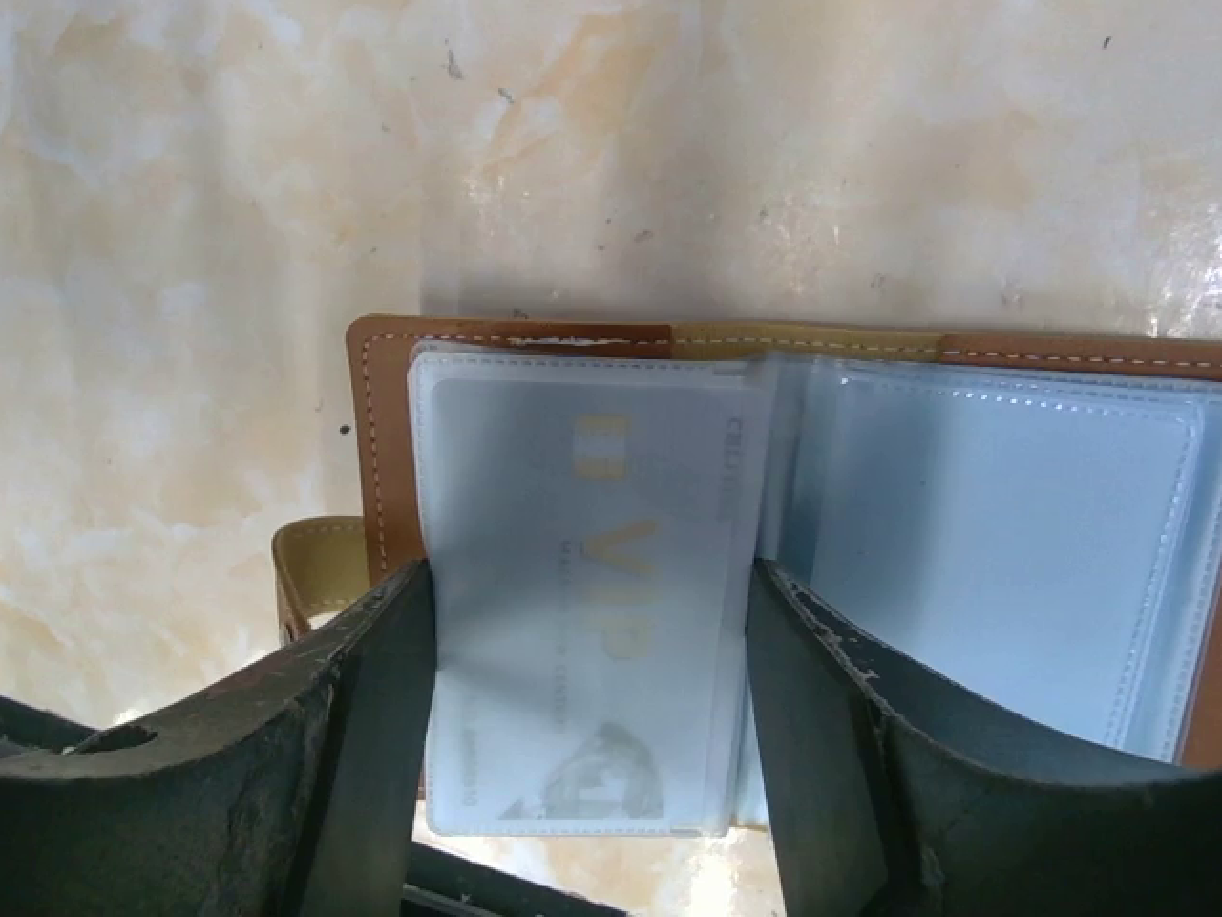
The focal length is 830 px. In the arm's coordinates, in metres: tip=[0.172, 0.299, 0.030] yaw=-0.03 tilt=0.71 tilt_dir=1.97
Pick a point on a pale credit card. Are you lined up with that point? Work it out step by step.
Pale credit card: pixel (585, 457)
Where the gripper would land, going straight down: (595, 578)
Error right in the picture ≈ 0.002 m
Error up in the picture ≈ 0.025 m
Picture right, in the arm's axes = (cos(yaw), sin(yaw)) = (cos(-0.03), sin(-0.03)) = (1.000, -0.030)
Picture up, in the arm's axes = (-sin(yaw), cos(yaw)) = (0.030, 1.000)
Move = error right * picture right + error up * picture up = 0.002 * (1.000, -0.030) + 0.025 * (0.030, 1.000) = (0.003, 0.025) m
Target = tip + move = (0.172, 0.299) + (0.003, 0.025) = (0.175, 0.324) m
Length of the move = sqrt(0.003^2 + 0.025^2) = 0.025 m
Lined up (within 0.02 m)? 0.025 >= 0.02, so no
